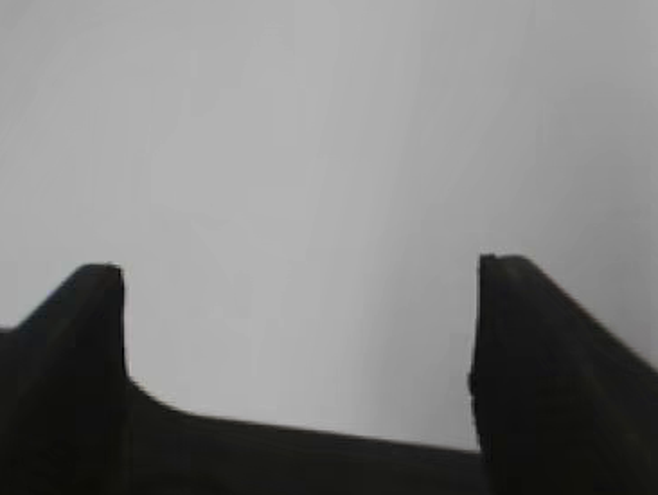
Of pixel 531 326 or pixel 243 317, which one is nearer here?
pixel 531 326

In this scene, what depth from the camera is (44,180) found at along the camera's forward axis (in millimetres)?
376

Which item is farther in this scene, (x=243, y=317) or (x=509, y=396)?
(x=243, y=317)

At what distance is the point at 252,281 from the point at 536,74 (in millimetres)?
143

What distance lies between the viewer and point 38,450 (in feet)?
0.289

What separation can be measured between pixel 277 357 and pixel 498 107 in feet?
0.439

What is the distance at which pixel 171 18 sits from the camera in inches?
15.26

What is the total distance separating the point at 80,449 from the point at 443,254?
0.838 feet

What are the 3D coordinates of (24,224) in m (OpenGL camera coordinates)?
(-0.129, 0.010, -0.372)

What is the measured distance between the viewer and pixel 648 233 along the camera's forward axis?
338mm

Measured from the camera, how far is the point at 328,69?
0.372 meters

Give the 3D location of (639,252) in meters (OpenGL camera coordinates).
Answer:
(0.116, -0.002, -0.337)

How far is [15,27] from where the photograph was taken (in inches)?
15.61

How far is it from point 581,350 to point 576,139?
272mm

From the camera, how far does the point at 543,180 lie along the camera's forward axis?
34.8 cm

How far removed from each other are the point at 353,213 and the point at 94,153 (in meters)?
0.116

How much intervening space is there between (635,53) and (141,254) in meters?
0.218

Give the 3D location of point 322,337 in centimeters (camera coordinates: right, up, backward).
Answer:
(-0.2, -3.4, -34.5)

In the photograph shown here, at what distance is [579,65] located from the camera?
0.358 m

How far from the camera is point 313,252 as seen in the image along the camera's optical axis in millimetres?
353

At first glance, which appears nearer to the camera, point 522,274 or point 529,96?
point 522,274
